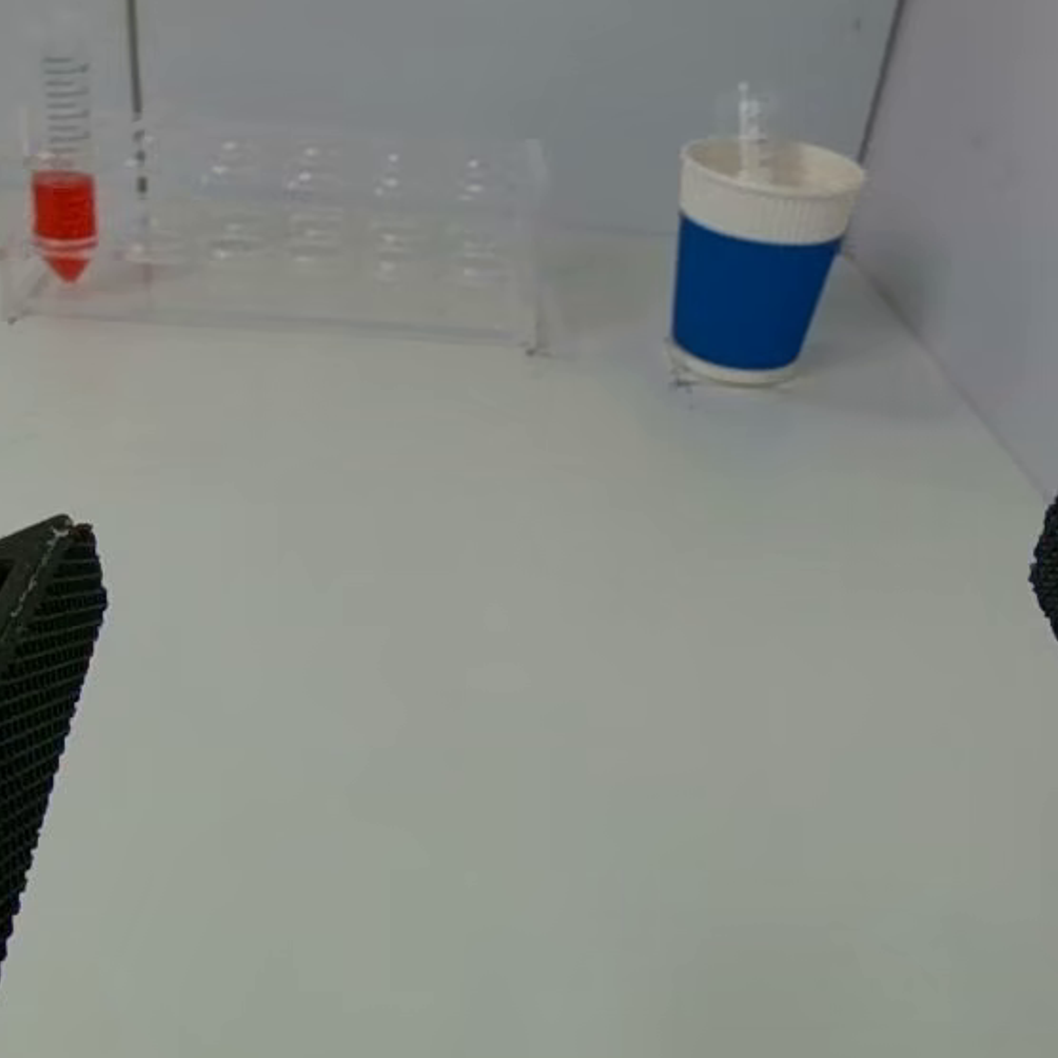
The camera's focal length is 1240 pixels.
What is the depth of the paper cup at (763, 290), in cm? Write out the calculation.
Real size: about 10.5 cm
Endpoints: (757, 382), (775, 141)
Apparent size = sqrt((775 - 757)^2 + (382 - 141)^2) = 242 px
Distance = focal length * real size / apparent size = 1240 * 10.5 / 242 = 53.8 cm
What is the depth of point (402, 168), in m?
0.67
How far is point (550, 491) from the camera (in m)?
0.46
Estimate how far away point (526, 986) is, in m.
0.28
